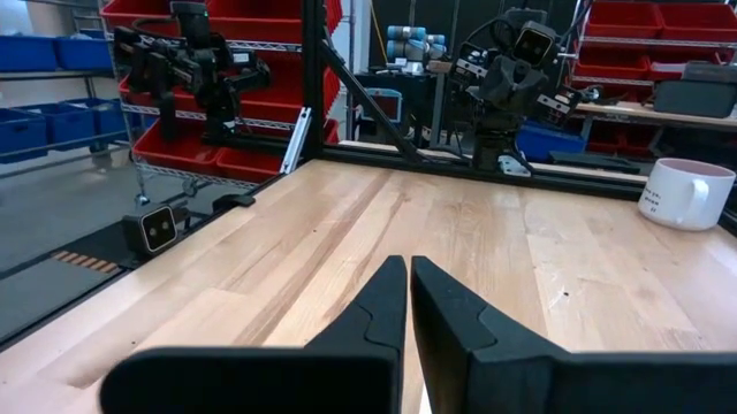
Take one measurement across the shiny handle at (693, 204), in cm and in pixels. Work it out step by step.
Real span ~ 6.4 cm
Opposite edges: (687, 222), (703, 180)
Span in pixels = sqrt((703 - 687)**2 + (222 - 180)**2) = 45 px
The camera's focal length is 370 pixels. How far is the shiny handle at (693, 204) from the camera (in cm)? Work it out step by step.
Distance from the camera = focal length * real span / span in pixels = 370 * 6.4 / 45 = 52.6 cm
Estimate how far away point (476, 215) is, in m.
0.576
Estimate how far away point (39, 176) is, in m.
3.141
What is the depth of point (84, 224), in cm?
237.3
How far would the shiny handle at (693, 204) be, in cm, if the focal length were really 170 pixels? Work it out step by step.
Distance from the camera = focal length * real span / span in pixels = 170 * 6.4 / 45 = 24.2 cm
